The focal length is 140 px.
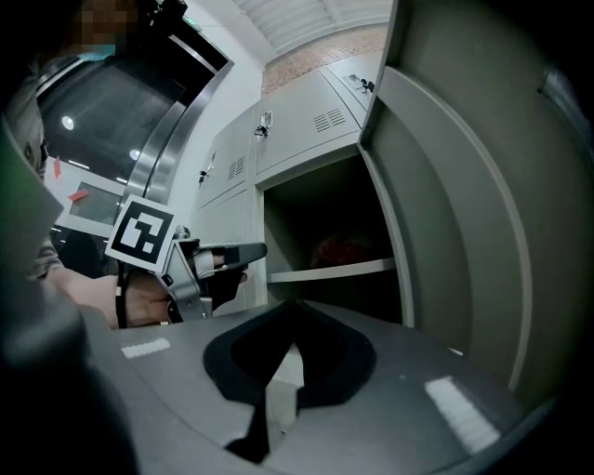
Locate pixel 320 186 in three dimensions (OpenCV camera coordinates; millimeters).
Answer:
(59, -129, 339)

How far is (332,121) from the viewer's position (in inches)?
9.93

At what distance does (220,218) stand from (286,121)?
12.89 inches

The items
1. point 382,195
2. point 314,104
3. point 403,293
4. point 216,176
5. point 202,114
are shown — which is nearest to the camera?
point 403,293

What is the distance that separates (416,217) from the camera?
136 mm

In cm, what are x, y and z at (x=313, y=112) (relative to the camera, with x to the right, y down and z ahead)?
(4.3, -31.8, 28.2)

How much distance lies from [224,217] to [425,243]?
16.17 inches

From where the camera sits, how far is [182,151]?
43.3cm

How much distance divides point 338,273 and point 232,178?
0.378 m

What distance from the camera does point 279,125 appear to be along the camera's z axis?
328 millimetres

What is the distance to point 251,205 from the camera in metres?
0.309

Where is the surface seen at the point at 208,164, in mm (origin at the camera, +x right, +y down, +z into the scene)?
(-374, -309, 494)

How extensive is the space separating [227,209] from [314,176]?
0.796 feet

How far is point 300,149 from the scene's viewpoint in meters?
0.275

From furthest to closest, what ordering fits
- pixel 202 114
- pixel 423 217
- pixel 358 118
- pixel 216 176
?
pixel 202 114, pixel 216 176, pixel 358 118, pixel 423 217

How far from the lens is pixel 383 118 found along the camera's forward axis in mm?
142

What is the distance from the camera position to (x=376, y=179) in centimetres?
19.3

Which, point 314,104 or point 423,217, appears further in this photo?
point 314,104

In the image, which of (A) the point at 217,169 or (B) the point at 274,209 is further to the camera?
(A) the point at 217,169

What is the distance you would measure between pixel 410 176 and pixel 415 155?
0.026m

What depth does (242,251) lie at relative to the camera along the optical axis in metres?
0.164

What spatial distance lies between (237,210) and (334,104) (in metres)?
0.359

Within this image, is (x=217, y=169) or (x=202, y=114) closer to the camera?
(x=217, y=169)
